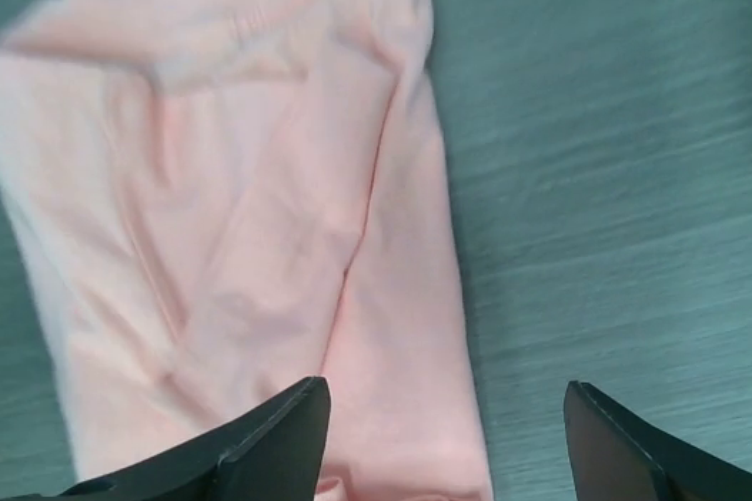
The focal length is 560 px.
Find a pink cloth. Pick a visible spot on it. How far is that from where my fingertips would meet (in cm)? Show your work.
Where the fingertips would meet: at (442, 392), depth ≈ 14.9 cm
Pink cloth: at (220, 150), depth ≈ 25.1 cm
Forward = object depth - fingertip depth = 25.1 - 14.9 = 10.2 cm
Right of the fingertips ≈ -10.2 cm
Down from the fingertips ≈ -9.7 cm
Straight-line distance = √(forward² + right² + down²) = √(10.2² + (-10.2)² + (-9.7)²) = 17.4 cm
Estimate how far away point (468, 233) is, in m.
0.237
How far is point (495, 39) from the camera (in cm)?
22.7
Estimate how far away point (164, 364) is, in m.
0.258
